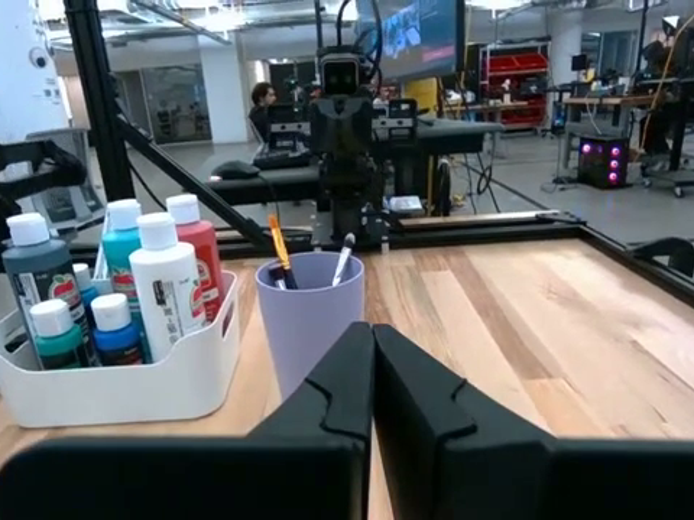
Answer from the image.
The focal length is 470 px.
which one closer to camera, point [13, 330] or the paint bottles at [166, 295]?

The paint bottles at [166, 295]

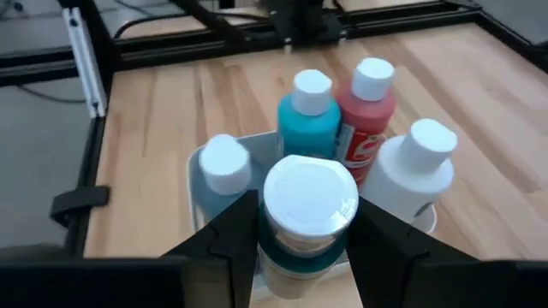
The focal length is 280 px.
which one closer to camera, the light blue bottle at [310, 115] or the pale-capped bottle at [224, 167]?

The pale-capped bottle

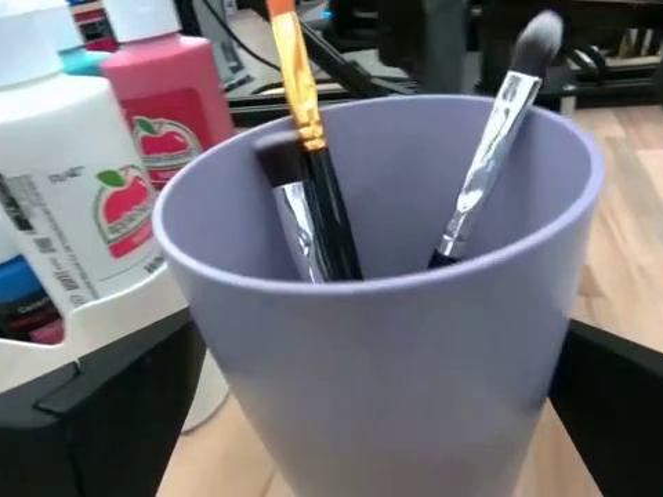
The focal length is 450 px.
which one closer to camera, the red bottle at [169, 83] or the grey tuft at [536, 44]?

The grey tuft

